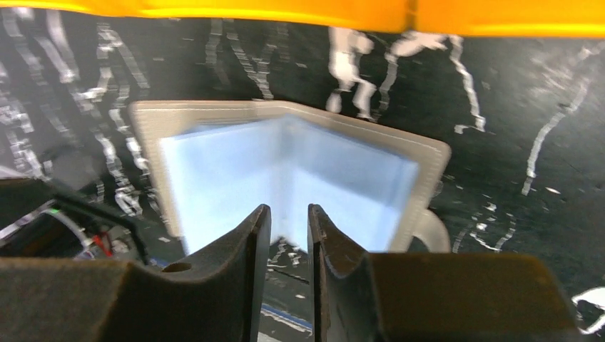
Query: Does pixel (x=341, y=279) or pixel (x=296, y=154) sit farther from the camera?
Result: pixel (x=296, y=154)
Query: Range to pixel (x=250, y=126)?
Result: around 16.3 cm
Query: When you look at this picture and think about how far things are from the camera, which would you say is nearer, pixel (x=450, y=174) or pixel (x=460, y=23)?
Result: pixel (x=460, y=23)
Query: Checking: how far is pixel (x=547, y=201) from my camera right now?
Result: around 14.1 cm
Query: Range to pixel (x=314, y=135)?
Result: around 16.5 cm
